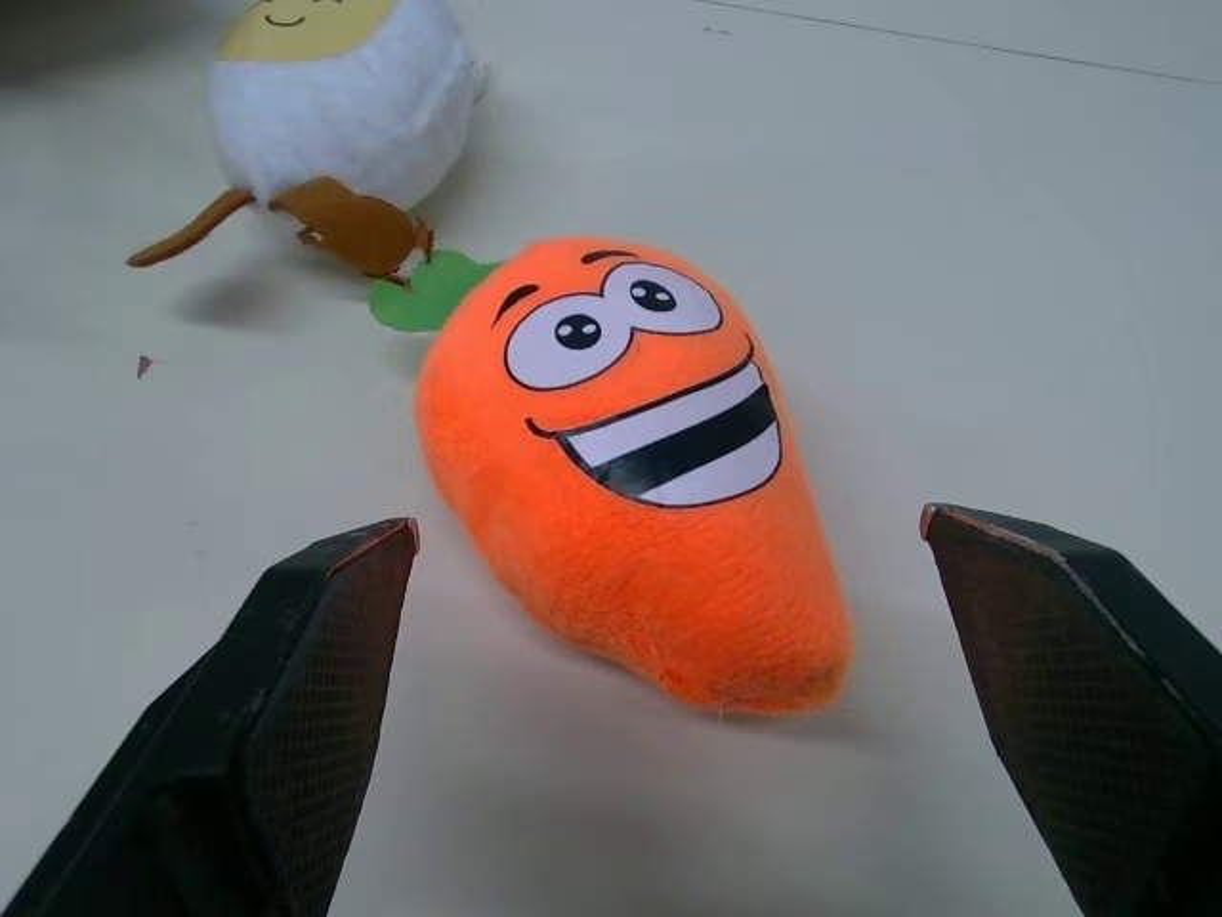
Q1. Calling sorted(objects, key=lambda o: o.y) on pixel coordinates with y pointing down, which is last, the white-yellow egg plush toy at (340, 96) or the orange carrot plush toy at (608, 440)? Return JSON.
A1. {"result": "the orange carrot plush toy"}

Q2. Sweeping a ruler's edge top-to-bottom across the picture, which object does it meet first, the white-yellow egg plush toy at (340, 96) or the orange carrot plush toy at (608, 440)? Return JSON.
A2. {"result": "the white-yellow egg plush toy"}

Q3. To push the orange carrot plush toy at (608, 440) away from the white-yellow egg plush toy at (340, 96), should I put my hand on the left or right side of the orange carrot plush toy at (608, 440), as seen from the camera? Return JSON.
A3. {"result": "left"}

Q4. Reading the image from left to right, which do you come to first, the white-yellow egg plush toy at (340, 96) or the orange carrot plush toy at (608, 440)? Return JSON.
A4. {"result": "the white-yellow egg plush toy"}

